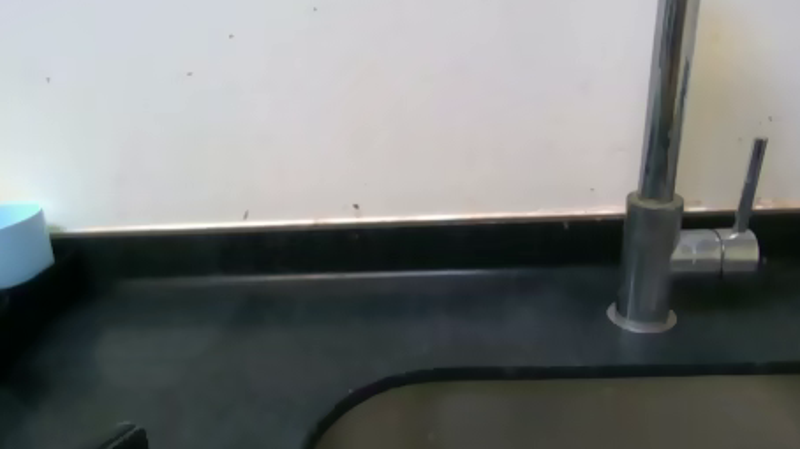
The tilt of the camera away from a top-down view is 67°.
